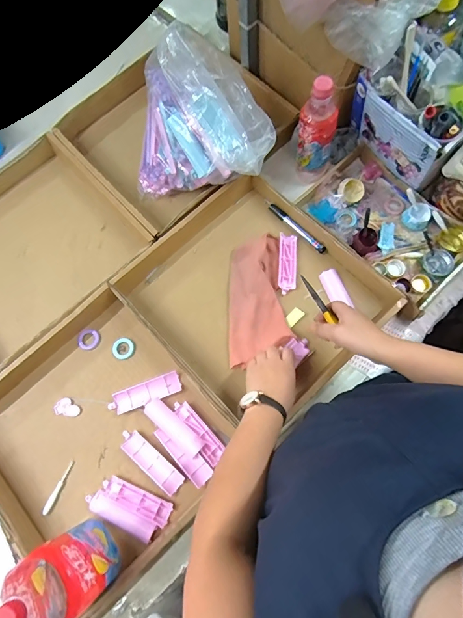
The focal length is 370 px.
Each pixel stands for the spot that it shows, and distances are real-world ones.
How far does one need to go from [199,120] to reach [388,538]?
0.579 metres

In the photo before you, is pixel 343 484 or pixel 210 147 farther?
pixel 210 147

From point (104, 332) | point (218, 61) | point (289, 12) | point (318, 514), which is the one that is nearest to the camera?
point (318, 514)

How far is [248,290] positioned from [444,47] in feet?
1.548

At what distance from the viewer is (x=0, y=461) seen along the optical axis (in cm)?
62.2

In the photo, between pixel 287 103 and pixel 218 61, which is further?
pixel 287 103

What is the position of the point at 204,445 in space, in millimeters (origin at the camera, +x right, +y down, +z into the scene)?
(-43, 220, 600)

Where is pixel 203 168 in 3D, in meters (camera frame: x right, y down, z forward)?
(-0.049, -0.242, 0.641)

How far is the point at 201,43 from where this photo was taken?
0.574 metres

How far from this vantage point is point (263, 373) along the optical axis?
0.553m

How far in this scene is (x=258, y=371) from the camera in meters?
0.562

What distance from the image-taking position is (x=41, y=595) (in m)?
0.481

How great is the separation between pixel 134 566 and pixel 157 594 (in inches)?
2.79

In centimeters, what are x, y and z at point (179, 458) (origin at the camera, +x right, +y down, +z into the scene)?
(-8.4, 24.0, 59.7)

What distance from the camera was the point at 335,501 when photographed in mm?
251

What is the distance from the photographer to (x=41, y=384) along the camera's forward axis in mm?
650

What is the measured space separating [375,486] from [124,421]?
48.1cm

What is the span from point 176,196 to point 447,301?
21.31 inches

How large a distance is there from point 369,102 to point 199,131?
279 mm

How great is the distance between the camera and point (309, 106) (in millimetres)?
582

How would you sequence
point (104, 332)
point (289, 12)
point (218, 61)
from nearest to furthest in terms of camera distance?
point (289, 12) → point (218, 61) → point (104, 332)

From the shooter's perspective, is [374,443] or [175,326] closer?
[374,443]

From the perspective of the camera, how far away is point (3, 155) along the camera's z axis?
31.79 inches
